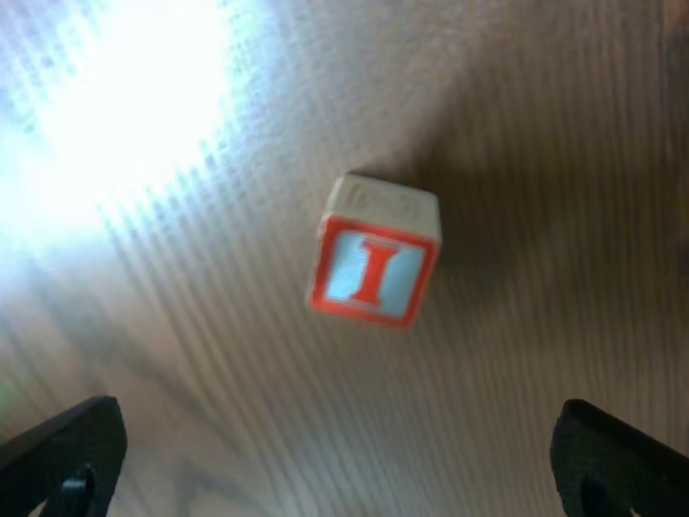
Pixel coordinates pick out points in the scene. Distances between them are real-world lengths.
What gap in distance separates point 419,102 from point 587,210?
5.9cm

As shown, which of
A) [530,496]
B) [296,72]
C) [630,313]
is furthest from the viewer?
[530,496]

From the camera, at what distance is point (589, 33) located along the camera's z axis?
11.7 cm

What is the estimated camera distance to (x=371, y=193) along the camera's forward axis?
133 mm

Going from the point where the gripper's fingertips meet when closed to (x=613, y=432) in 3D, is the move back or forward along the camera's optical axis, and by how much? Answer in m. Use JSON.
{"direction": "back", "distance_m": 0.017}

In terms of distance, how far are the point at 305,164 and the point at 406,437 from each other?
0.123 metres

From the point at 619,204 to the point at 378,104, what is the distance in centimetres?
7.6

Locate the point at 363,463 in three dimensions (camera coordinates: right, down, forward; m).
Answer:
(0.008, 0.092, 0.209)

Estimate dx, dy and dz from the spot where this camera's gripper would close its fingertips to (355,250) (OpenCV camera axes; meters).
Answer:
(0.006, -0.036, 0.026)

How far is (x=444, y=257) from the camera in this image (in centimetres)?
15.3

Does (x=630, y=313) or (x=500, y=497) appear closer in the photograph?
(x=630, y=313)

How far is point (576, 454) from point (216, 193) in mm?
122

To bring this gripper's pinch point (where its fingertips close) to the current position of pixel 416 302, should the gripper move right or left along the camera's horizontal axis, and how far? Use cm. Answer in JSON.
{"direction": "right", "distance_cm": 2.3}

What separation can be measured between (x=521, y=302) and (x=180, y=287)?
0.401 ft

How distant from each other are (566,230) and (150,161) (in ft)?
0.435

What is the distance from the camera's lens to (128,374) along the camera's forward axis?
20.1 cm

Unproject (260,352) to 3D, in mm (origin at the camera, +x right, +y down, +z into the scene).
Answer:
(-33, 37, 184)

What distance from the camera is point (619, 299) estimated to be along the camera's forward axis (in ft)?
0.499

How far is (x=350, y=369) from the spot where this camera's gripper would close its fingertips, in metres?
0.088

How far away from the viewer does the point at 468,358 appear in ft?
0.564

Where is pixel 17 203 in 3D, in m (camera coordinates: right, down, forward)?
(-0.118, -0.020, 0.164)

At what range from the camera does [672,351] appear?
0.522 feet

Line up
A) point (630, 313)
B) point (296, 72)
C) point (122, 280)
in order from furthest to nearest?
point (122, 280)
point (630, 313)
point (296, 72)

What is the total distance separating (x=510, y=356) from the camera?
6.65 inches

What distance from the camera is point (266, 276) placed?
166 millimetres

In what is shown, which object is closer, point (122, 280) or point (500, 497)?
point (122, 280)
